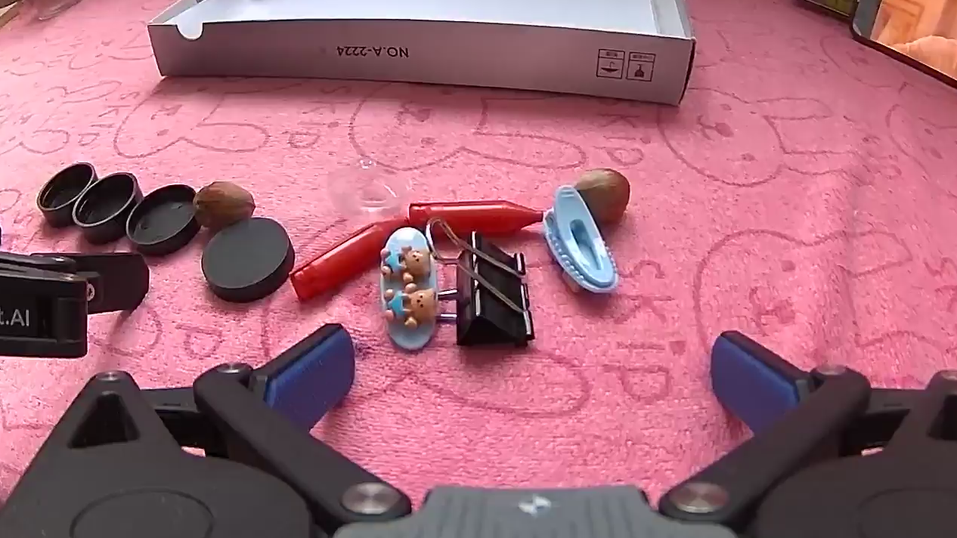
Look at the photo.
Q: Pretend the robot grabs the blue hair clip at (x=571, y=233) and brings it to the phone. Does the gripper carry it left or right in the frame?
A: Right.
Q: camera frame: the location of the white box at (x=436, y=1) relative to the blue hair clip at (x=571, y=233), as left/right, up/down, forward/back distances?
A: Left by 3.1 in, up by 5.7 in, forward by 6.8 in.
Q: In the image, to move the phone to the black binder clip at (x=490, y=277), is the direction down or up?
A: Down.
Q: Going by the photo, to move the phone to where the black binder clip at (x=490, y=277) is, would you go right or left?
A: Left.
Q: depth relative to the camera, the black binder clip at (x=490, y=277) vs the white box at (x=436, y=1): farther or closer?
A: Closer.
